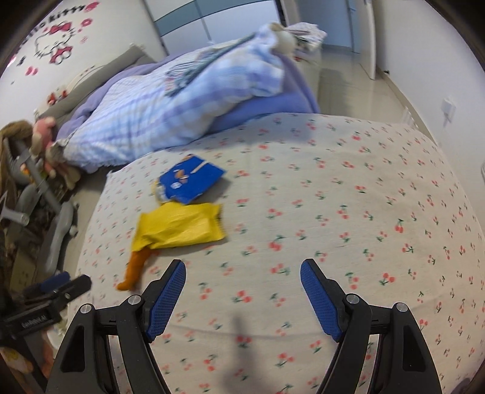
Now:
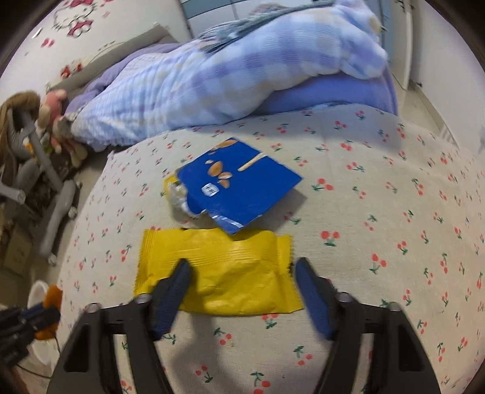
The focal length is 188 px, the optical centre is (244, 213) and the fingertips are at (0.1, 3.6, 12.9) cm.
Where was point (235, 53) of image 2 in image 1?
[184, 98]
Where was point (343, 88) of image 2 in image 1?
[263, 104]
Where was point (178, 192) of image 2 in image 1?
[159, 189]
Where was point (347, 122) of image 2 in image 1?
[268, 128]
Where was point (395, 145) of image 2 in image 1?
[305, 136]
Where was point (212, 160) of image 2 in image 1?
[177, 169]
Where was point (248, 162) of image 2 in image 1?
[196, 168]
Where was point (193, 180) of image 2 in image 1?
[167, 182]
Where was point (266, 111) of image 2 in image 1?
[215, 130]
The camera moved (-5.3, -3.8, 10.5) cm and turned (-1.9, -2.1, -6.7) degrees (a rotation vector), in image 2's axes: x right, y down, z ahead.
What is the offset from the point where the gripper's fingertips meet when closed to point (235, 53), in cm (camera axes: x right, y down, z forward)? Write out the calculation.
Same point in image 1: (184, 98)
Lens distortion: too large to triangulate
Depth by eye ≈ 13.9 cm
Right of the camera ≈ -0.9 cm
Down from the camera ≈ -16.3 cm
From the fingertips = (right, down, depth) − fingertips = (-0.9, -16.3, 13.9) − (0.1, 3.6, 12.9) = (-1.0, -19.9, 1.0) cm
Between the fingers? no
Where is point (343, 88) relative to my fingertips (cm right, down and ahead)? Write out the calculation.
Same point in image 1: (263, 104)
Lens distortion: too large to triangulate
Depth by eye ≈ 15.8 cm
Right of the camera ≈ 11.5 cm
Down from the camera ≈ -14.5 cm
From the fingertips = (right, down, depth) − fingertips = (11.5, -14.5, 15.8) − (0.1, 3.6, 12.9) = (11.4, -18.1, 2.9) cm
Between the fingers? no
